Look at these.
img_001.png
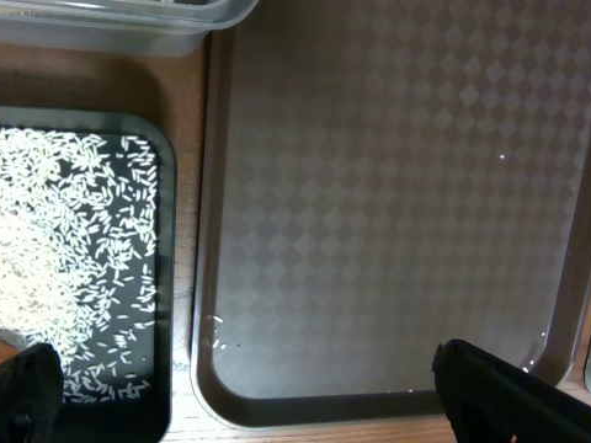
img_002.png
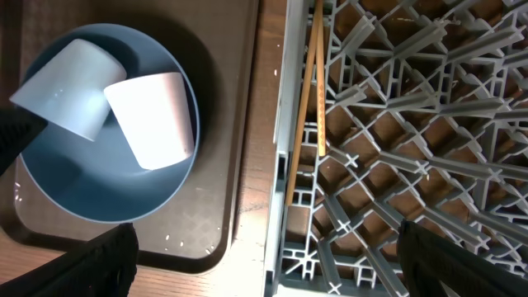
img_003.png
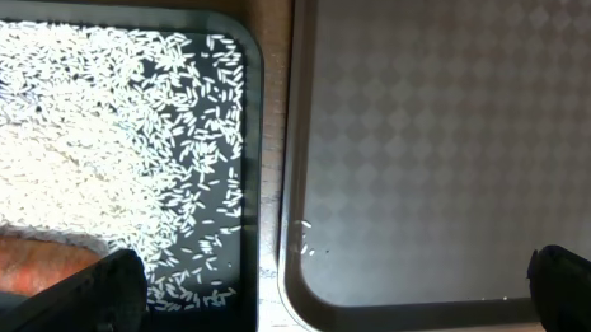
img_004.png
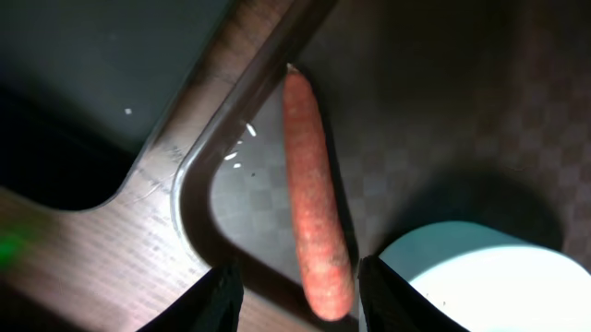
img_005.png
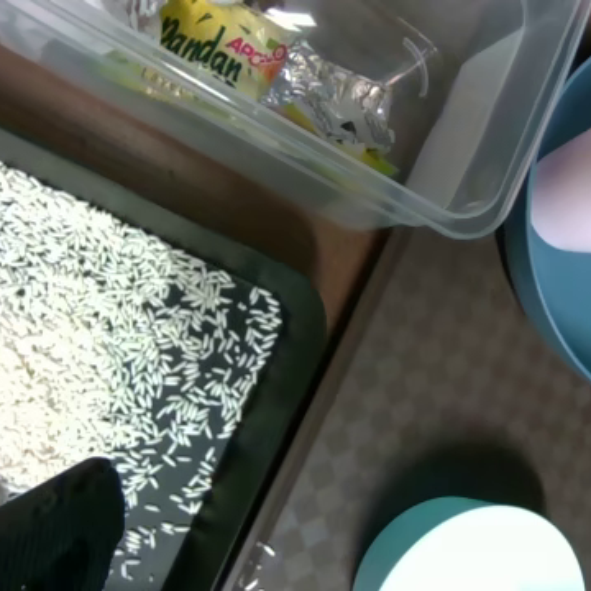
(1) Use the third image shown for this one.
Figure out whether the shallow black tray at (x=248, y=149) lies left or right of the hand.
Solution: left
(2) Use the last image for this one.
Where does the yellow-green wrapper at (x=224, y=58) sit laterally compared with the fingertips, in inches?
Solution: 2.5 in to the left
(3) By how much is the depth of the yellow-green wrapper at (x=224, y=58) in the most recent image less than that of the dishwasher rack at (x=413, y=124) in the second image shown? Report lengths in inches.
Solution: 1.9 in
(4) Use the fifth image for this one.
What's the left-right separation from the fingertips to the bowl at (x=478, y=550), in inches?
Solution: 2.0 in to the right
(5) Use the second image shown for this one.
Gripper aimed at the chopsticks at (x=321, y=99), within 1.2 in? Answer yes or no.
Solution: no
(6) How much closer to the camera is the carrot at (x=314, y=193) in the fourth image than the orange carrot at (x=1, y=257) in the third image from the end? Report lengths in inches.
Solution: 2.6 in
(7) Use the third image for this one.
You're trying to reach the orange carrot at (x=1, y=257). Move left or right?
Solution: left
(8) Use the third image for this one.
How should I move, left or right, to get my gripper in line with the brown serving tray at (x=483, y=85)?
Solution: right
